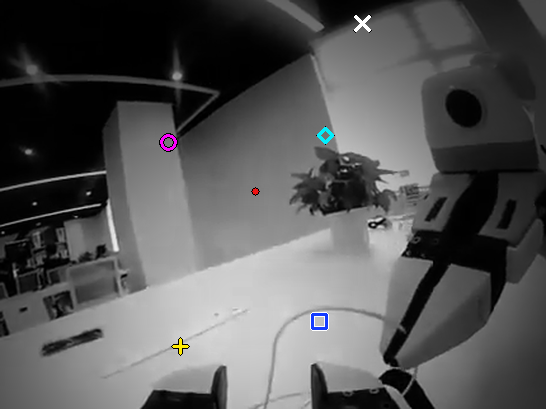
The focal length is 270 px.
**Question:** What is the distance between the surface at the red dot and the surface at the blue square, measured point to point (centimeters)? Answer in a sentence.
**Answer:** The actual distance between the surface at the red dot and the surface at the blue square is close to 277 centimeters.

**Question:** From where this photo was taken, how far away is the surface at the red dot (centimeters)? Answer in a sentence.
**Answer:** The distance from the camera to the surface at the red dot is 309 centimeters.

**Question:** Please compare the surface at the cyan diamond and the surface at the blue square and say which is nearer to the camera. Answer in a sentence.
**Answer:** Comparing the surface at the cyan diamond and the surface at the blue square, the smaller distance from the camera belongs to the surface at the blue square.

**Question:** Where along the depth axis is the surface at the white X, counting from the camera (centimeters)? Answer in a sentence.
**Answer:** The z-distance from the camera to the surface at the white X is 214 centimeters.

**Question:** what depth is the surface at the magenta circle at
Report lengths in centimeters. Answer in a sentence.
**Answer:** The depth of the surface at the magenta circle is 284 centimeters.

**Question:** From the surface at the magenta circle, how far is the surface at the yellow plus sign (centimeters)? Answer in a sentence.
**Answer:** The real-world distance between the surface at the magenta circle and the surface at the yellow plus sign is approximately 286 centimeters.

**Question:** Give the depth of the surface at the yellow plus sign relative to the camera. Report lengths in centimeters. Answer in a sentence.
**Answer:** The distance between the camera and the surface at the yellow plus sign comes out to 34 centimeters.

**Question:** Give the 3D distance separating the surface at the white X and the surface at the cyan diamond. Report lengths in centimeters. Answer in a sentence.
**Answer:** The surface at the white X and the surface at the cyan diamond are 129 centimeters apart.

